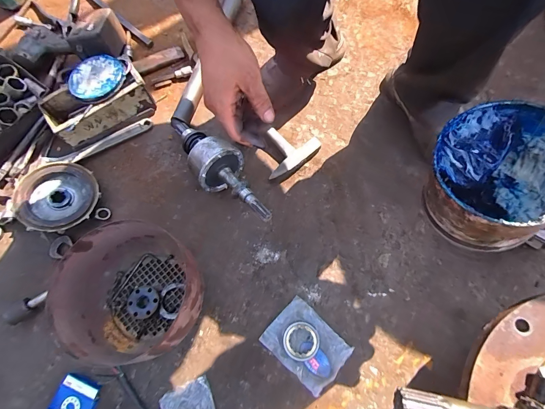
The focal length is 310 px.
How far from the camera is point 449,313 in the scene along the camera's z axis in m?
0.535

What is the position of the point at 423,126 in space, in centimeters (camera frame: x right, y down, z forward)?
(30.2, -15.6, 62.3)

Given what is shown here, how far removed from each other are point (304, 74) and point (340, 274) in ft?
1.440

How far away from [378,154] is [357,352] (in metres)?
0.391

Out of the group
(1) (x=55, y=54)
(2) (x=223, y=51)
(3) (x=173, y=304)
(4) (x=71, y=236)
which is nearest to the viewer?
(2) (x=223, y=51)

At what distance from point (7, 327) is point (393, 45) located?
1004 mm

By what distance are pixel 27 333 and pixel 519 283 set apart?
2.875 ft

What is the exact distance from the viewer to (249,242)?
598 millimetres

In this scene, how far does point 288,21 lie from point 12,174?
0.638 meters

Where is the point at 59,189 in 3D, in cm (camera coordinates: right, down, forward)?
(-43.0, -3.1, 62.8)

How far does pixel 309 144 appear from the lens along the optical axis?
642mm

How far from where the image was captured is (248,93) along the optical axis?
383 mm

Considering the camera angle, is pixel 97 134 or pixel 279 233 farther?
pixel 97 134

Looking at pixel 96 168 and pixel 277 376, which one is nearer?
pixel 277 376

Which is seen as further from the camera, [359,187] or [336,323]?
[359,187]

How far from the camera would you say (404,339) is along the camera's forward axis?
522mm

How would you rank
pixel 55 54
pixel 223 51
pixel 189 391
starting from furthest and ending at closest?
pixel 55 54
pixel 189 391
pixel 223 51

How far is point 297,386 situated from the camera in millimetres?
508

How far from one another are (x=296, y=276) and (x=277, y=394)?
192 mm

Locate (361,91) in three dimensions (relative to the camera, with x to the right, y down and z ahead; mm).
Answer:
(204, -260, 716)

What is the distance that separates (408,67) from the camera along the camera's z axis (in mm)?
553

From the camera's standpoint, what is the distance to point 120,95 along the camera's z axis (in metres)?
0.644

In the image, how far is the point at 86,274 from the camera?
52.9 cm
